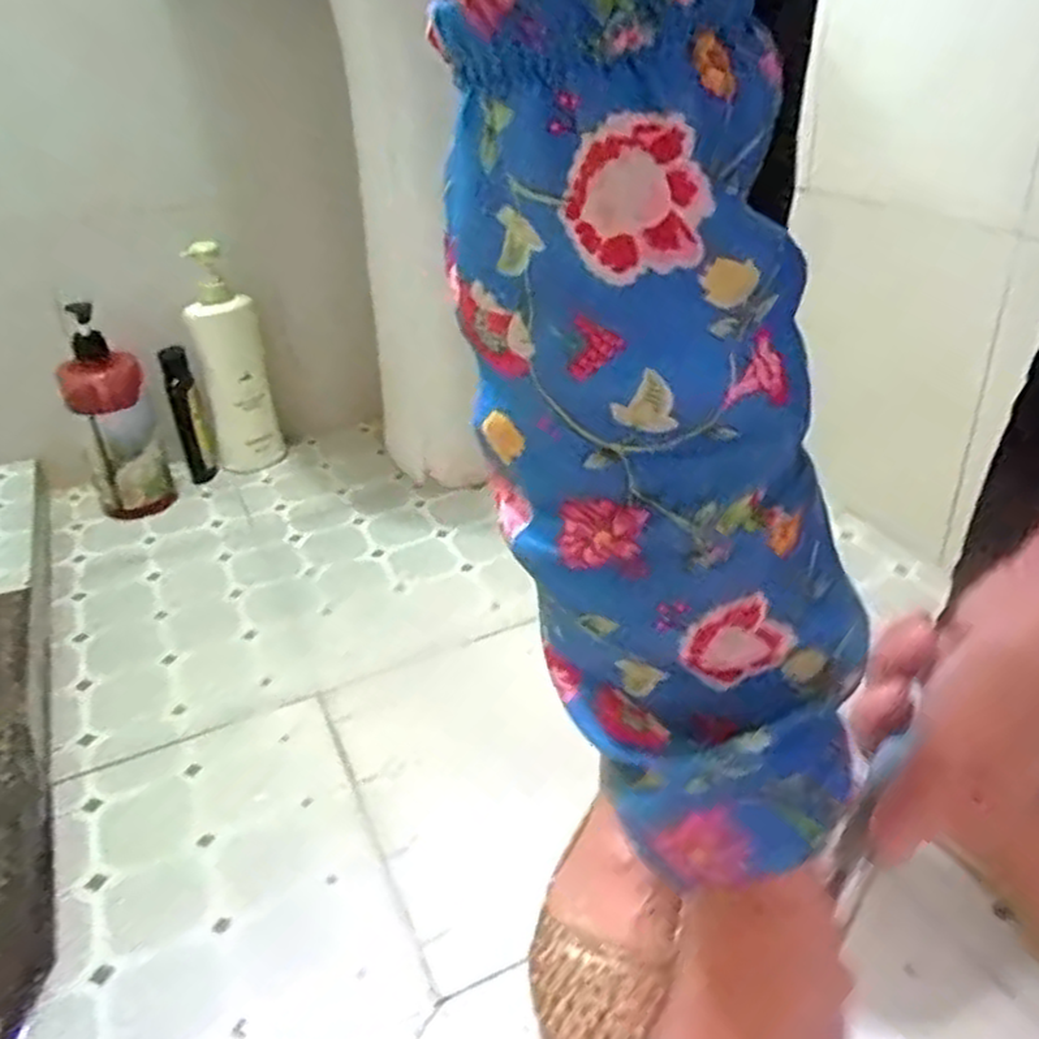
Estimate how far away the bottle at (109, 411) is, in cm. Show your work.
Opposite edges: (78, 302), (139, 517)
Physical span ≈ 25.1 cm
Apparent span = √((139 − 78)² + (517 − 302)²) = 223 px
Focal length ≈ 860 px
Distance from the camera = focal length × physical span ÷ apparent span = 860 × 25.1 ÷ 223 = 96.8 cm
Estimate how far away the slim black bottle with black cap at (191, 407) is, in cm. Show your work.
Opposite edges: (168, 346), (209, 481)
Physical span ≈ 16.6 cm
Apparent span = √((209 − 168)² + (481 − 346)²) = 141 px
Distance from the camera = focal length × physical span ÷ apparent span = 860 × 16.6 ÷ 141 = 101.2 cm
